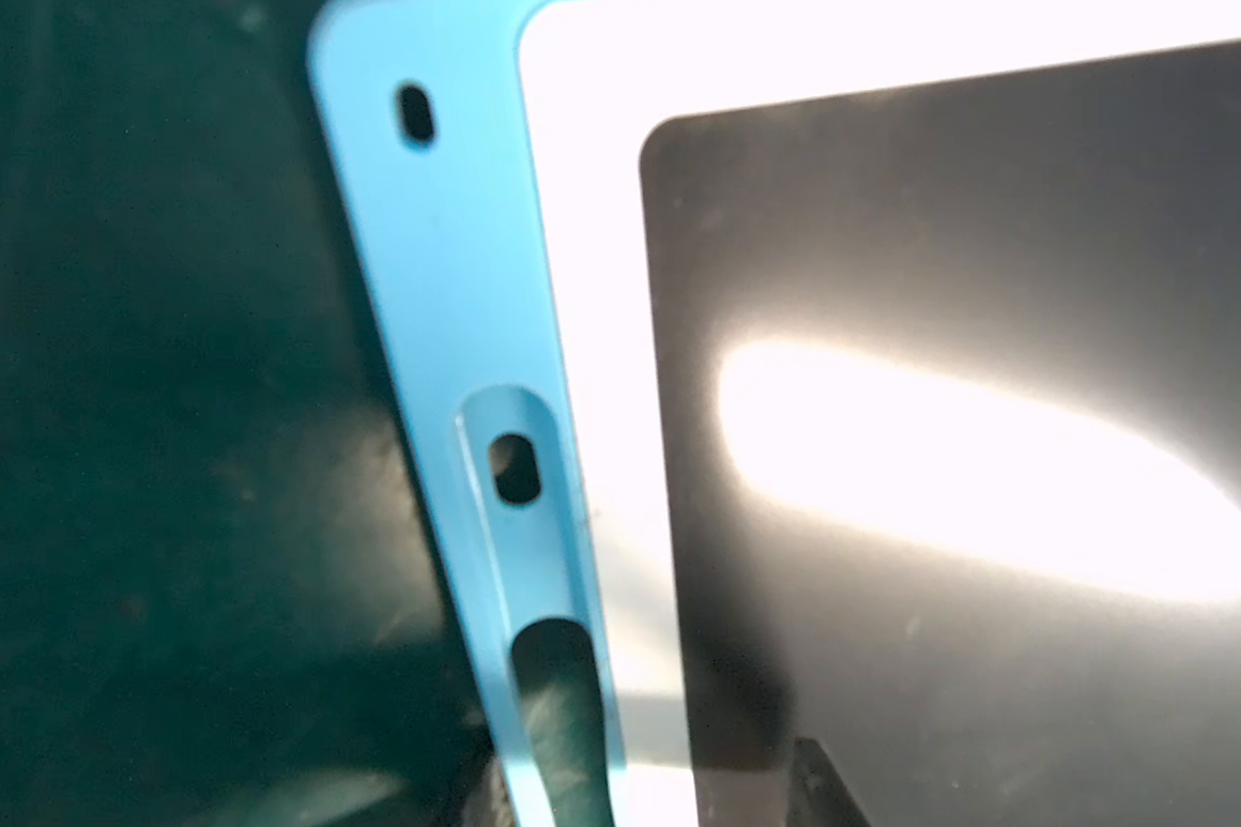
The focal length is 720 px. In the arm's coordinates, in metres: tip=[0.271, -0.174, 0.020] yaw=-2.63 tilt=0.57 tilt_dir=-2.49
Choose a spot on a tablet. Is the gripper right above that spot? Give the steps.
Tablet: pixel (1036, 316)
Spot straight below the gripper: (651, 741)
Offset right in the picture ≈ 0.038 m
Offset up in the picture ≈ 0.055 m
Picture right, in the arm's axes = (cos(yaw), sin(yaw)) = (cos(-2.63), sin(-2.63)) = (-0.872, -0.490)
Picture up, in the arm's axes = (-sin(yaw), cos(yaw)) = (0.490, -0.872)
Move = offset right * picture right + offset up * picture up = 0.038 * (-0.872, -0.490) + 0.055 * (0.490, -0.872) = (-0.006, -0.067) m
Goal = tip + move = (0.271, -0.174) + (-0.006, -0.067) = (0.265, -0.241) m
Distance to move = sqrt((-0.006)^2 + (-0.067)^2) = 0.067 m
Lined up (within 0.02 m)? 0.067 >= 0.02, so no
